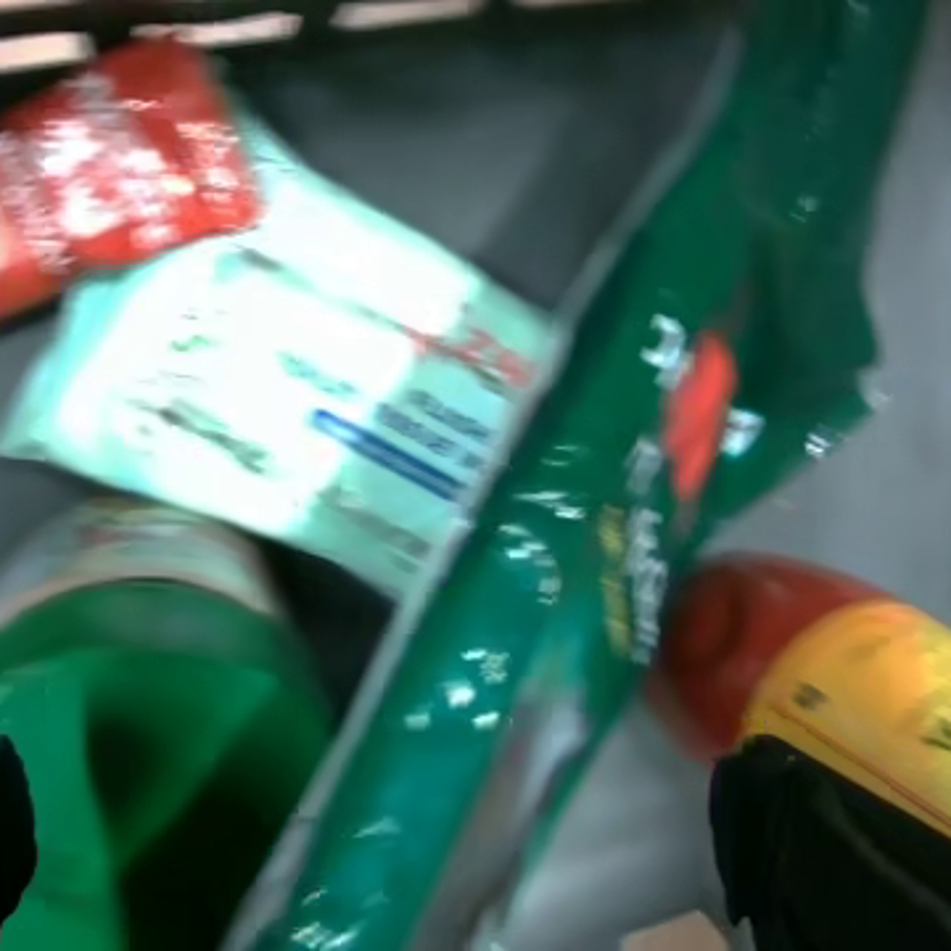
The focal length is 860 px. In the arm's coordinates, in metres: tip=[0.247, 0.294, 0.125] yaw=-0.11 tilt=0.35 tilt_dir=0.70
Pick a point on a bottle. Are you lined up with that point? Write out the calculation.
Bottle: at (809, 661)
Going straight down, the gripper lands at: (320, 652)
Error right in the picture ≈ 0.107 m
Error up in the picture ≈ -0.021 m
Picture right, in the arm's axes = (cos(yaw), sin(yaw)) = (cos(-0.11), sin(-0.11)) = (0.994, -0.110)
Picture up, in the arm's axes = (-sin(yaw), cos(yaw)) = (0.110, 0.994)
Move = error right · picture right + error up · picture up = 0.107 · (0.994, -0.110) + (-0.021) · (0.110, 0.994) = (0.104, -0.033) m
Goal = tip + move = (0.247, 0.294) + (0.104, -0.033) = (0.351, 0.261) m
Length of the move = √(0.104² + (-0.033)²) = 0.109 m
Lined up (within 0.02 m)? 0.109 ≥ 0.02, so no
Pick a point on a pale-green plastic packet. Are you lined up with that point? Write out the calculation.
Pale-green plastic packet: at (281, 379)
Going straight down, the gripper lands at: (320, 652)
Error right in the picture ≈ 0.001 m
Error up in the picture ≈ 0.037 m
Picture right, in the arm's axes = (cos(yaw), sin(yaw)) = (cos(-0.11), sin(-0.11)) = (0.994, -0.110)
Picture up, in the arm's axes = (-sin(yaw), cos(yaw)) = (0.110, 0.994)
Move = error right · picture right + error up · picture up = 0.001 · (0.994, -0.110) + 0.037 · (0.110, 0.994) = (0.005, 0.037) m
Goal = tip + move = (0.247, 0.294) + (0.005, 0.037) = (0.252, 0.331) m
Length of the move = √(0.005² + 0.037²) = 0.037 m
Lined up (within 0.02 m)? 0.037 ≥ 0.02, so no
